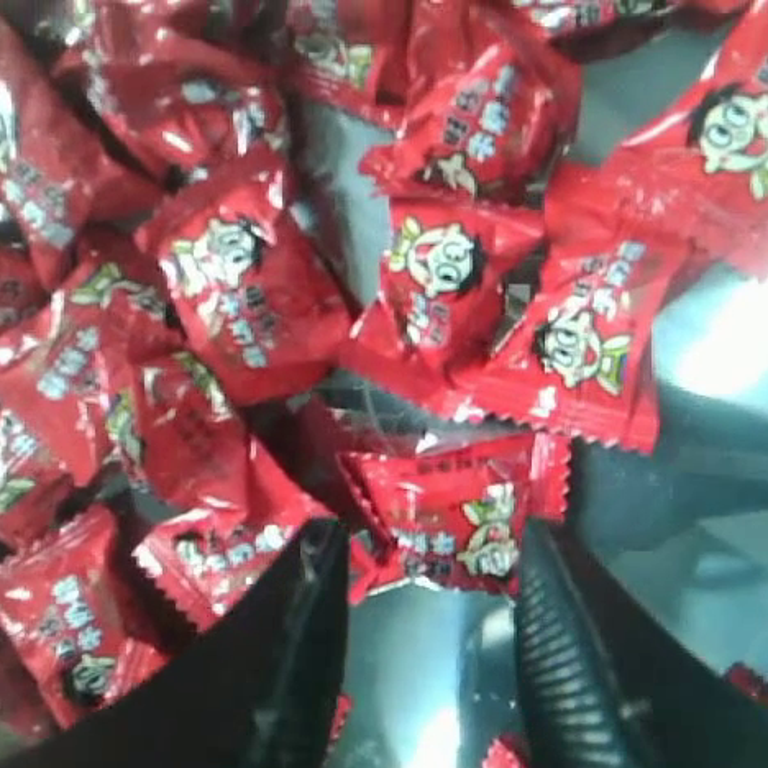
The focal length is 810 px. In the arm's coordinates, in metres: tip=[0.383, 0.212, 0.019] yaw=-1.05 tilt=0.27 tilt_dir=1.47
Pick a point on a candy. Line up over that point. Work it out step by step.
Candy: pixel (0, 483)
Where the gripper would land: (460, 525)
Error right in the image ≈ -0.082 m
Error up in the image ≈ 0.002 m
Image right, in the arm's axes = (cos(yaw), sin(yaw)) = (cos(-1.05), sin(-1.05)) = (0.498, -0.867)
Image up, in the arm's axes = (-sin(yaw), cos(yaw)) = (0.867, 0.498)
Move = error right * image right + error up * image up = -0.082 * (0.498, -0.867) + 0.002 * (0.867, 0.498) = (-0.039, 0.072) m
Goal = tip + move = (0.383, 0.212) + (-0.039, 0.072) = (0.344, 0.284) m
Distance to move = sqrt((-0.039)^2 + 0.072^2) = 0.082 m
Already lined up (within 0.02 m)? 0.082 >= 0.02, so no
